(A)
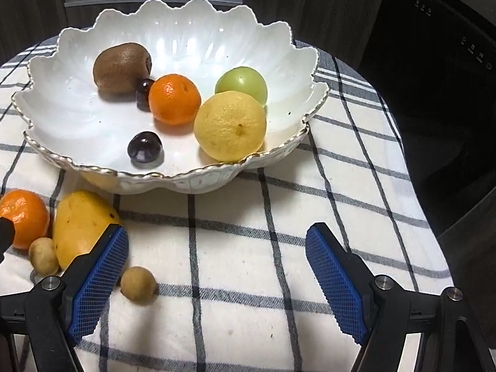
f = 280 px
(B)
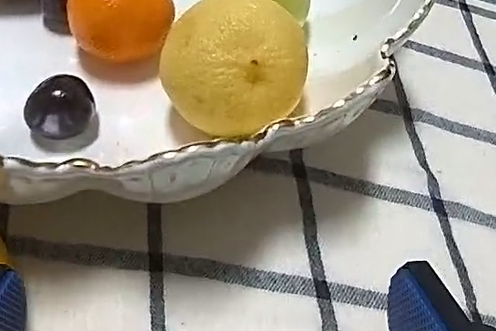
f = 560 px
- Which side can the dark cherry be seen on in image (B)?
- left
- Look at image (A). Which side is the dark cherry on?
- left
